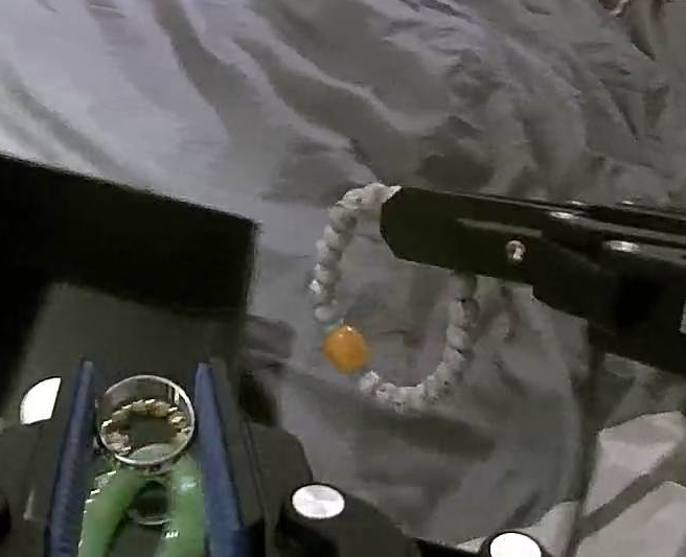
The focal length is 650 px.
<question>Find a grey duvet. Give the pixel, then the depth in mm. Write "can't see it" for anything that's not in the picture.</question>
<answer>(x=155, y=57), 404 mm</answer>
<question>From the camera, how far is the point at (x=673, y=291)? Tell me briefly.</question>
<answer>Roughly 103 mm.</answer>
